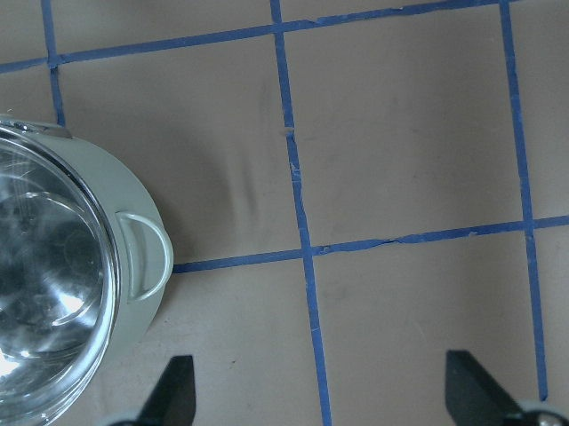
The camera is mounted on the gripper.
The point at column 164, row 207 is at a depth of 43.8 centimetres.
A string stretched from the point at column 164, row 207 to the point at column 376, row 400 would measure 30.6 centimetres.
The camera sees the point at column 82, row 218 at a depth of 39.6 centimetres.
